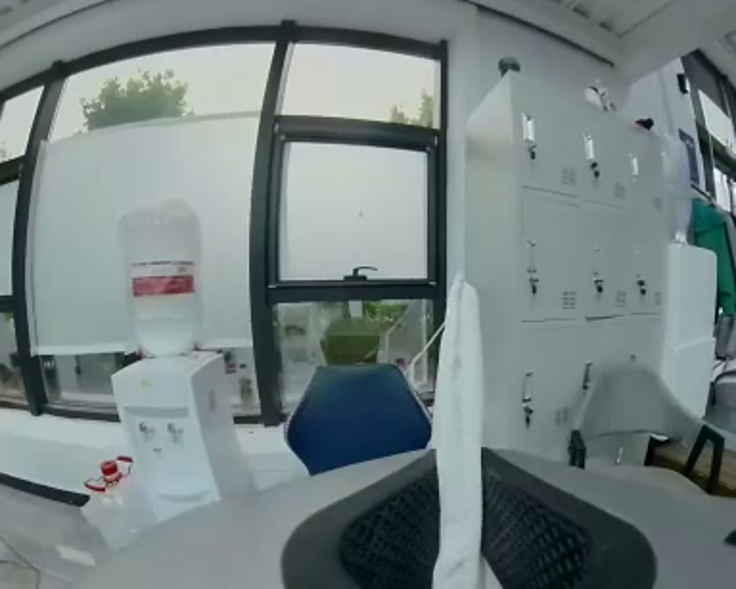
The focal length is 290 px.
Prompt: Not the pixel distance, the real one: how far is point column 643, row 355 from point column 623, row 288?
Options: 15 inches | 21 inches | 7 inches | 11 inches
Response: 15 inches

Prompt: How far from the camera would you say point column 643, row 355 is?
Options: 37 inches | 26 inches
Response: 37 inches

Prompt: Camera distance of point column 215, row 284?
Options: 163 inches | 100 inches | 62 inches
Response: 62 inches

